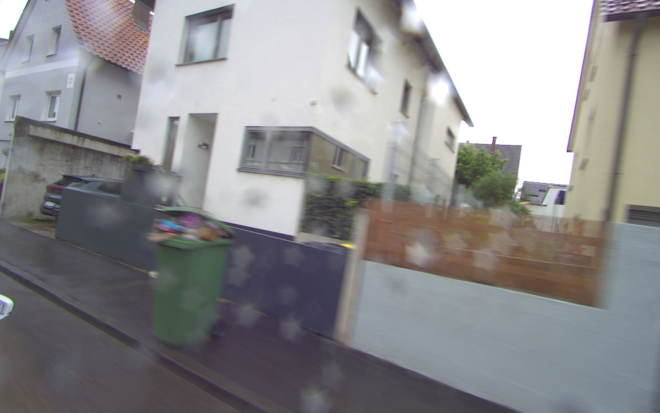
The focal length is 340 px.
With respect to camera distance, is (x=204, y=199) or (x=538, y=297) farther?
(x=204, y=199)

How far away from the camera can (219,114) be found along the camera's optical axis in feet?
27.2

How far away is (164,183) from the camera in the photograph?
5781 mm

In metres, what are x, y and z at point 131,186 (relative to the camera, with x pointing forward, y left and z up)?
(7.52, 4.43, 0.62)

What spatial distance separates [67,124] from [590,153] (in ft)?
55.9

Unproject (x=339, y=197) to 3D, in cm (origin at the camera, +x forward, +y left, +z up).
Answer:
(632, -14, 33)

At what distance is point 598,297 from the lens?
8.79 feet

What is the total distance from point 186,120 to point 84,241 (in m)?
3.69

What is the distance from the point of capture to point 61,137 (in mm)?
10578

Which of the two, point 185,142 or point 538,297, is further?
point 185,142

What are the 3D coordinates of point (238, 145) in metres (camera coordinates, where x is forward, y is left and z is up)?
(7.80, 2.14, 1.55)

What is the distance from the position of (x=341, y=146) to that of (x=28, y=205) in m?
9.60

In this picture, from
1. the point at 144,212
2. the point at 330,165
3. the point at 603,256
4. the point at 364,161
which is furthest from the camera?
the point at 330,165

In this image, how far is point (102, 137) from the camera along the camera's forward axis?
13888 mm

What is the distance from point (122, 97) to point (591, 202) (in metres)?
16.5

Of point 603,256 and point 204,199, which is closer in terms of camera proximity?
point 603,256

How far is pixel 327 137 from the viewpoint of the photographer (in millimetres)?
7195

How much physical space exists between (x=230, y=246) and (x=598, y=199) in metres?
6.88

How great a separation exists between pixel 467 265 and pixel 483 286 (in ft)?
0.73

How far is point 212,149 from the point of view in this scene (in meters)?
9.61

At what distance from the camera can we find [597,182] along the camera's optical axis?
6.53m

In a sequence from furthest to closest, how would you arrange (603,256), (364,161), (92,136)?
(92,136), (364,161), (603,256)

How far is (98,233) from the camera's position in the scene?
6.82 meters
